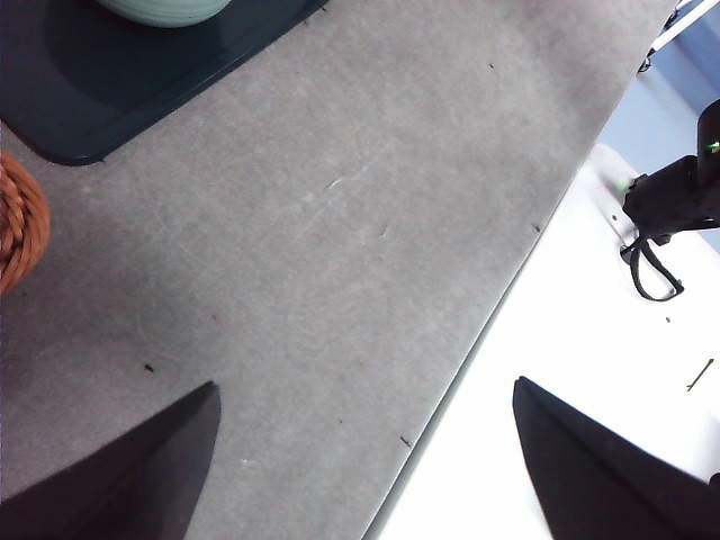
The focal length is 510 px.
Relative to the gripper, the wicker basket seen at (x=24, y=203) is on the left.
Moving straight along its axis, the tool tip reaches the level of the wicker basket after 0.109 metres.
